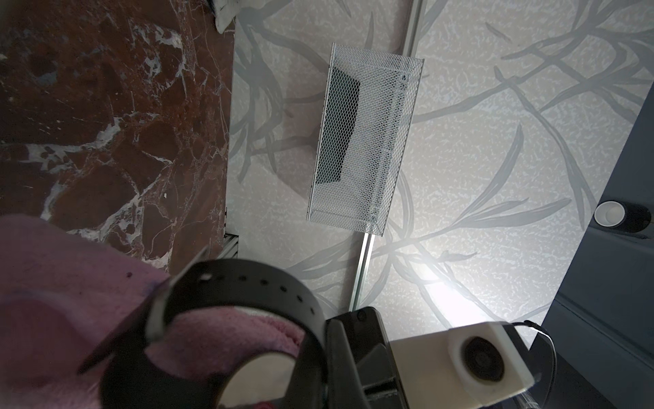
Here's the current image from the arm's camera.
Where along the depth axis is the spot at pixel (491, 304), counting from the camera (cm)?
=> 68.1 cm
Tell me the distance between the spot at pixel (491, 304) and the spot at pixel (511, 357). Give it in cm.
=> 71.3 cm
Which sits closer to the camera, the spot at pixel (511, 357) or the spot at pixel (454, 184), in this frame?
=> the spot at pixel (511, 357)
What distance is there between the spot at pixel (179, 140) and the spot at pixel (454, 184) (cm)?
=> 61.9 cm
